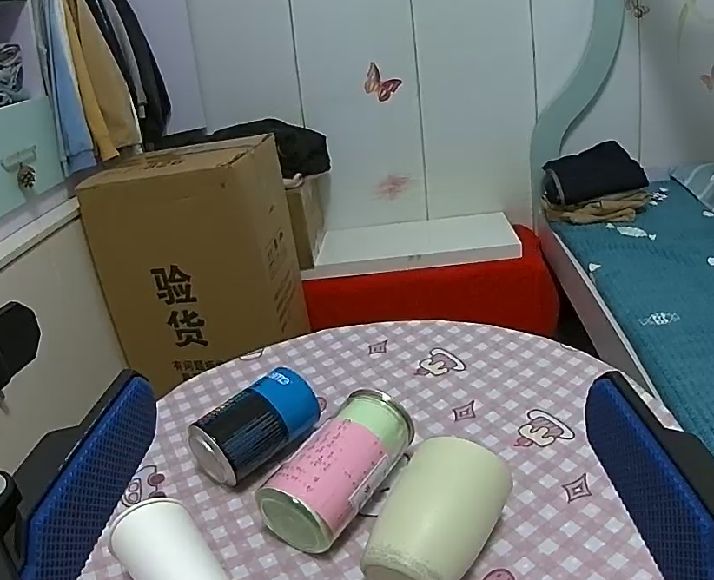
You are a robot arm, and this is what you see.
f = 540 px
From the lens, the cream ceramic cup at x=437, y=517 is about 31.7 centimeters away.
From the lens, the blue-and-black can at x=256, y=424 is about 44.4 centimeters away.
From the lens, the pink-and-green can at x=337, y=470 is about 37.6 centimeters away.
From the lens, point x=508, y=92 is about 164.2 centimeters away.
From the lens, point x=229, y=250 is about 117.2 centimeters away.
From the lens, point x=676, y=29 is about 146.4 centimeters away.
